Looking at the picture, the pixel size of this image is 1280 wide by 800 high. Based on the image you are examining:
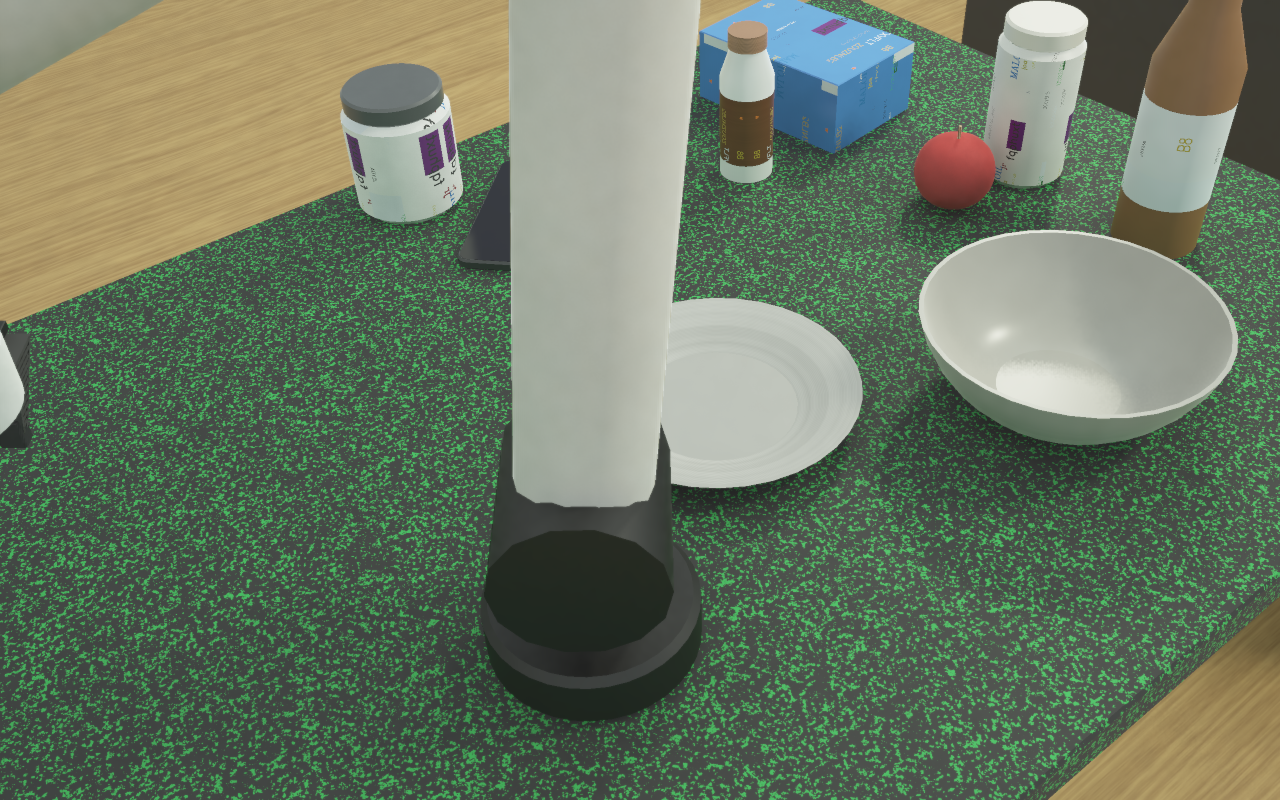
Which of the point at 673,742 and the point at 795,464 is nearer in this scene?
the point at 673,742

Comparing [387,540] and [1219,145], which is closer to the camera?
[387,540]

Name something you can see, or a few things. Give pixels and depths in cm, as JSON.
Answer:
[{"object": "bowl", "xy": [1075, 334], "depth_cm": 84.2}, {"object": "jar", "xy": [1035, 92], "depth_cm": 93.2}]

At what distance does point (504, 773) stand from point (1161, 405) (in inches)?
17.74

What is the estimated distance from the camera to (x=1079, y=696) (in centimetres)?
64.1

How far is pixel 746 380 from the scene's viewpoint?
82.9 centimetres

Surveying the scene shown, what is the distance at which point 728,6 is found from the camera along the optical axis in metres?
2.688

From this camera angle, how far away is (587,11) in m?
0.417

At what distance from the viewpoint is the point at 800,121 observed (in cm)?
105.1

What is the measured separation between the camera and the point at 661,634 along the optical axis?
63.8 cm

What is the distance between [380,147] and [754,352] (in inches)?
12.77

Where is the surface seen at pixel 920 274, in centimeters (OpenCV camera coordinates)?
(20.1, -9.0, 91.4)

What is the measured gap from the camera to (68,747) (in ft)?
2.117

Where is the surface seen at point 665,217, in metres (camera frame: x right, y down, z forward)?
(0.010, -0.070, 0.486)

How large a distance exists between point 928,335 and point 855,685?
225mm

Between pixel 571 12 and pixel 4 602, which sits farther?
pixel 4 602

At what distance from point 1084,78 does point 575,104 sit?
1.072 meters

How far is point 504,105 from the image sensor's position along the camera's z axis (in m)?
2.407
